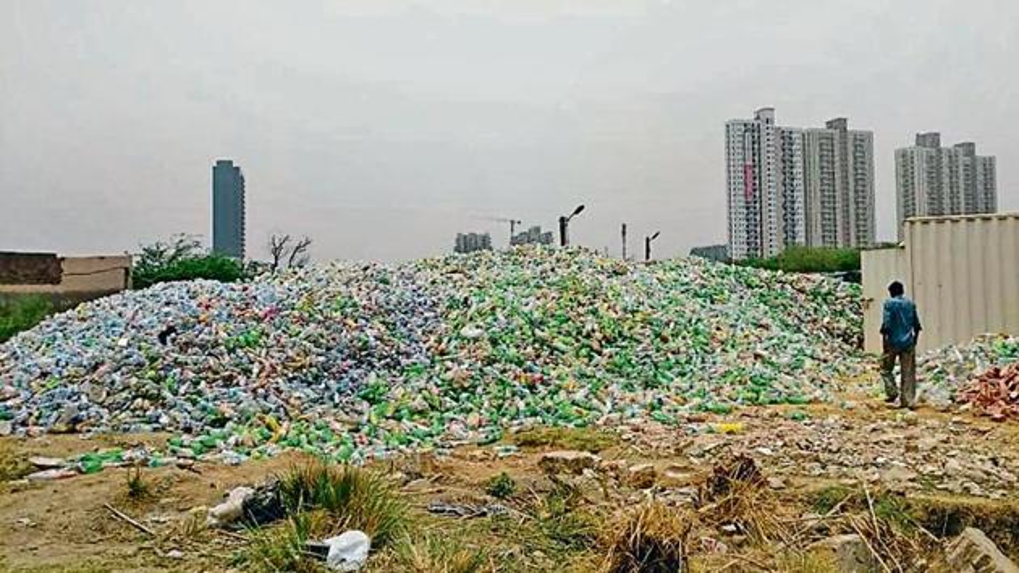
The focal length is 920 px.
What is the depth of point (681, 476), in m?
5.31
